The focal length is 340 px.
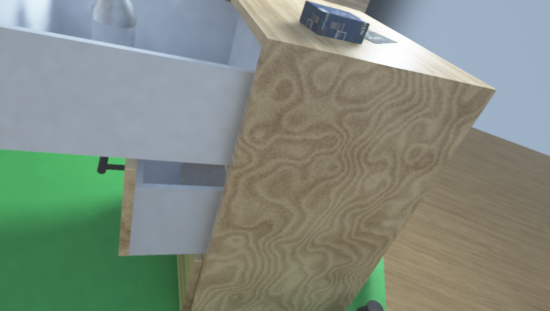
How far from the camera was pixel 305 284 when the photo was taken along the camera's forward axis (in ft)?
1.861

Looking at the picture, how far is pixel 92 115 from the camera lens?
323 millimetres

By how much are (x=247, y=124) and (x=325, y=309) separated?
0.445m

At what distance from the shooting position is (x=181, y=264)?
1.923ft

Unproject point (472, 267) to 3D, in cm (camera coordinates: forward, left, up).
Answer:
(221.9, -128.0, -72.9)

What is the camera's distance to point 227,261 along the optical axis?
477 millimetres

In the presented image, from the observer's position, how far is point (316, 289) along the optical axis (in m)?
0.585

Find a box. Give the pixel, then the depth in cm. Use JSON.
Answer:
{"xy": [333, 23], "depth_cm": 38.0}

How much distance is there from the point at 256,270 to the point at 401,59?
1.151ft

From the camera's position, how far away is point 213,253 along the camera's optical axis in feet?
1.502

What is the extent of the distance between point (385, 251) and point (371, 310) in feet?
0.328

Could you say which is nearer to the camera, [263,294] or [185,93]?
[185,93]

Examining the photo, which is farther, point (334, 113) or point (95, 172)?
point (95, 172)

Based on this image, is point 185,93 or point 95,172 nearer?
point 185,93

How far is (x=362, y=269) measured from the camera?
0.587 m

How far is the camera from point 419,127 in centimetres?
42.2

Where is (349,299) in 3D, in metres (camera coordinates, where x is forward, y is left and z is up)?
(0.638, -0.138, -0.268)

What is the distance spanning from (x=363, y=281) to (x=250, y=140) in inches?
15.44
